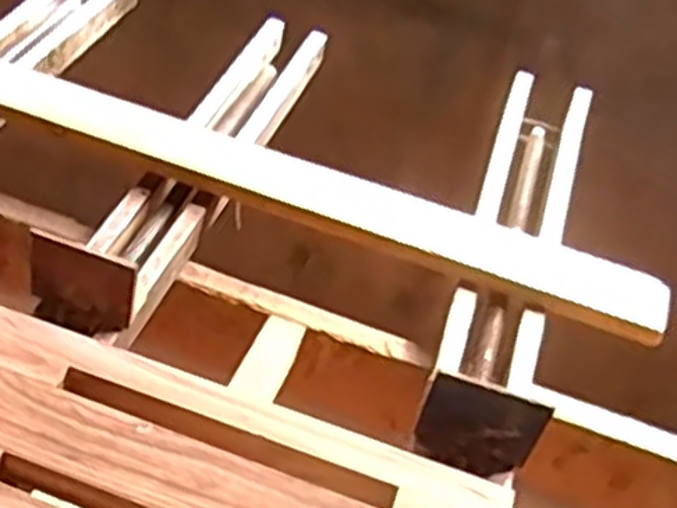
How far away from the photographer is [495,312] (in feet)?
3.704

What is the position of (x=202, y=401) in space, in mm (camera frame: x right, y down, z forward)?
(-132, 143, 862)

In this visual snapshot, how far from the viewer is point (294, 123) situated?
2.073m

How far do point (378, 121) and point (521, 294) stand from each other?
36.17 inches

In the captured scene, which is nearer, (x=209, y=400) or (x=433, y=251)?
(x=209, y=400)

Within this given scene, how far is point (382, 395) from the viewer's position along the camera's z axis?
115.3 centimetres

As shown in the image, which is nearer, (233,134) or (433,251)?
(433,251)

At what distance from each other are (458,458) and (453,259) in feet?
1.135

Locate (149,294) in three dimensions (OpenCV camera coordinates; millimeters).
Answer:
(-225, 48, 1067)

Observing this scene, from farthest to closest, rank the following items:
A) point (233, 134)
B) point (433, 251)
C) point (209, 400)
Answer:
point (233, 134)
point (433, 251)
point (209, 400)

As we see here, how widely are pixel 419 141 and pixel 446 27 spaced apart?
261 millimetres

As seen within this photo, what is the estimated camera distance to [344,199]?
1278 millimetres

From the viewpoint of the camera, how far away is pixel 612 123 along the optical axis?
1.999m

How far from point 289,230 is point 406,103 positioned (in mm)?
447

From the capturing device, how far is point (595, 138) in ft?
6.651

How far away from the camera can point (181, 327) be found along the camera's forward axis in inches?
45.31

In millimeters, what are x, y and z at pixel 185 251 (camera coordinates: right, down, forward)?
(-195, -3, 1154)

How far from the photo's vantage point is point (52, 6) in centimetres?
157.9

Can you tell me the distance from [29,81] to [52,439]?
2.708 feet

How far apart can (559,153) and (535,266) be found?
0.323 meters

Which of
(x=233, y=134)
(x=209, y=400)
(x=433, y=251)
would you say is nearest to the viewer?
(x=209, y=400)

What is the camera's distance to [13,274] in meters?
1.261
